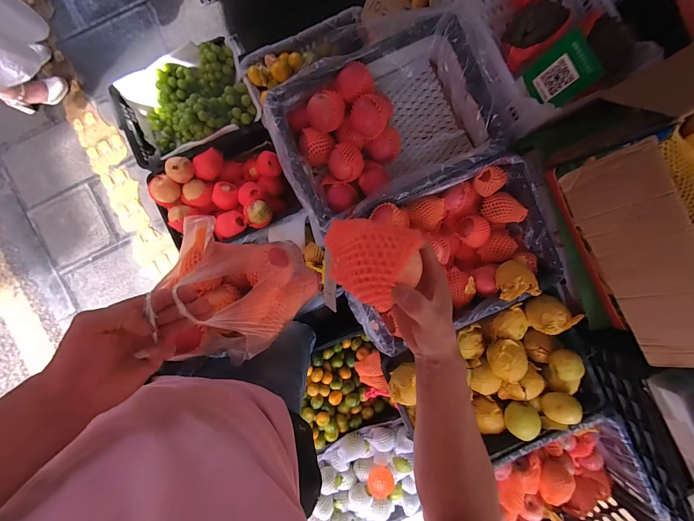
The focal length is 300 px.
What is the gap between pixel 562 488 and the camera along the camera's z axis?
0.812m

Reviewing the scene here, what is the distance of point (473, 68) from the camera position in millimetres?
713

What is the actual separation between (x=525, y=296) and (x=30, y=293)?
207.6 cm

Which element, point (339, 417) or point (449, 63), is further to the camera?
point (339, 417)

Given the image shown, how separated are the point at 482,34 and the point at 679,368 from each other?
0.836 meters

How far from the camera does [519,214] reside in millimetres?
779

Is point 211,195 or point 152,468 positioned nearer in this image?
point 152,468

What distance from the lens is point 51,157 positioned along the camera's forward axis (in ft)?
4.250

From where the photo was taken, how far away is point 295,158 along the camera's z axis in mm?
709

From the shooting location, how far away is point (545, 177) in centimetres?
76.4

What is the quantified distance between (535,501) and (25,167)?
87.43 inches

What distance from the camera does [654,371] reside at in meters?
0.634

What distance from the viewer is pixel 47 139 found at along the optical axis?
128.3 cm

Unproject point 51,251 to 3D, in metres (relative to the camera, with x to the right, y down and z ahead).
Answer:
(-1.277, -0.038, 1.294)

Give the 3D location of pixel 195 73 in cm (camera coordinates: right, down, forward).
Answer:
(-55.7, -68.5, 110.0)

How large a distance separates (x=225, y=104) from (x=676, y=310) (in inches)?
52.98

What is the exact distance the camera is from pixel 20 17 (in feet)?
3.413

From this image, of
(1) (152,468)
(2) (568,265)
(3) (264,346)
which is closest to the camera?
(1) (152,468)

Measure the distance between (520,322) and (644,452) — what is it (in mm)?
466

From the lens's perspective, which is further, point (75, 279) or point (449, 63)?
point (75, 279)

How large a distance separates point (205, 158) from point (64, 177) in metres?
0.781

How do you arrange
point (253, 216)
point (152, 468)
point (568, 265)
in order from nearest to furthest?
point (152, 468) < point (568, 265) < point (253, 216)

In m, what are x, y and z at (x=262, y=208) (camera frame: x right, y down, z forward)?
(-0.287, -0.175, 1.016)
